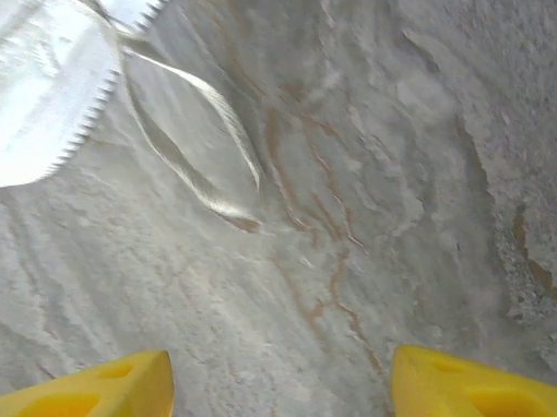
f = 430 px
In camera coordinates, pixel (163, 287) has a depth of 199 mm.
The veined counter at (418, 164) has a depth from the camera of 168 mm.
Taking depth into account, the veined counter at (418, 164) and pixel (163, 287) are 126 mm apart.
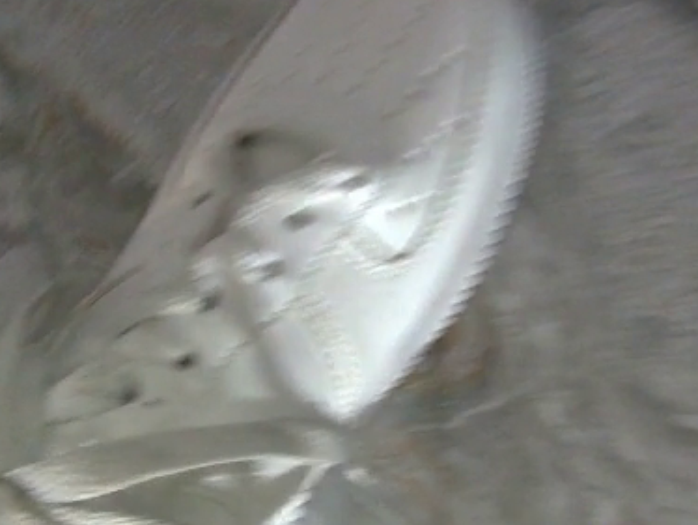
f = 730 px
In camera coordinates, the shoe at (353, 206) has a depth of 162 mm.
Pixel (488, 501) has a depth from the camera of 203 mm.
Taking depth into account, pixel (251, 342) and the shoe at (353, 206) are 37 mm apart.
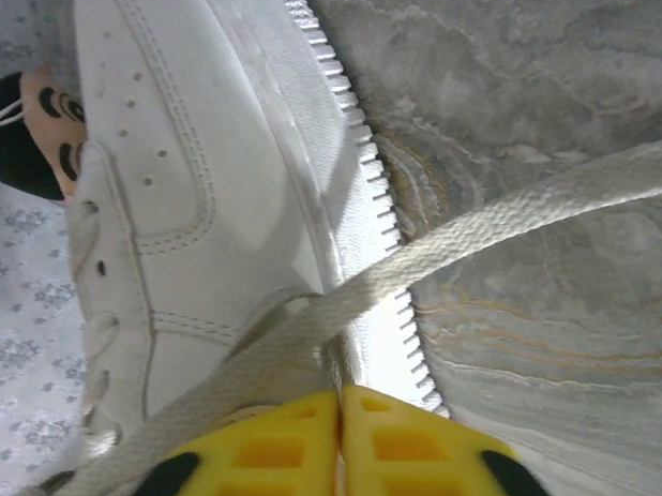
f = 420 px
In camera coordinates, pixel (331, 66) has a depth of 111 mm.
Pixel (521, 238) has a depth from the camera of 90 mm.
Taking depth into account, pixel (582, 352) and pixel (521, 238) are 27 mm apart.
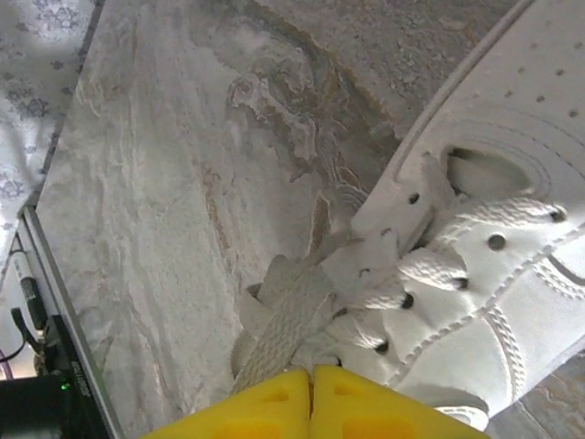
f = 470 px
In camera coordinates, pixel (199, 101) has a depth of 350 mm.
Pixel (140, 328) has a depth from the camera of 371 mm.
Taking depth into account, pixel (32, 243) and pixel (117, 121) are 243 mm apart.
